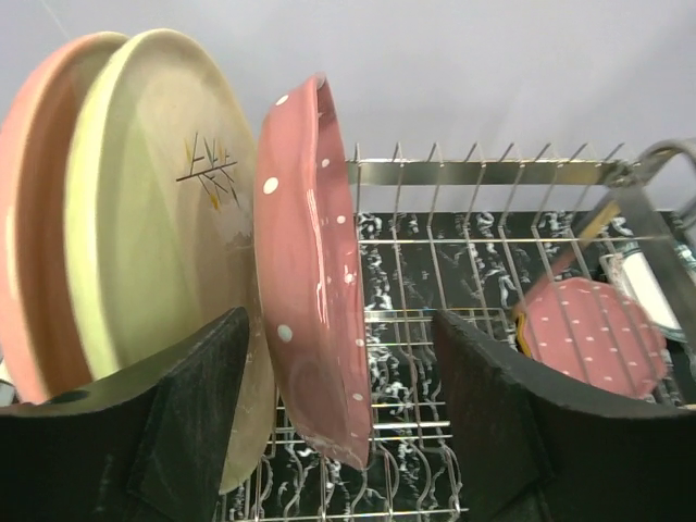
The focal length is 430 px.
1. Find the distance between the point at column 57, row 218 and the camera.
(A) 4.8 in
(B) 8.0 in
A
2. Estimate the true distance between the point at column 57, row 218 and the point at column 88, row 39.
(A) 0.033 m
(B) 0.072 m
B
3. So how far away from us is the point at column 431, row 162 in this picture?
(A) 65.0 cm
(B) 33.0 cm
B
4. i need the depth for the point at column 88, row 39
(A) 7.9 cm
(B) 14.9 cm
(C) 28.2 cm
B
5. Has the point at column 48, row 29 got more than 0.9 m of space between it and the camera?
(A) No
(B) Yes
A
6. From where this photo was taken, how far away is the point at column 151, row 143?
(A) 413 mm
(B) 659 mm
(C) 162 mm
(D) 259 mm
C
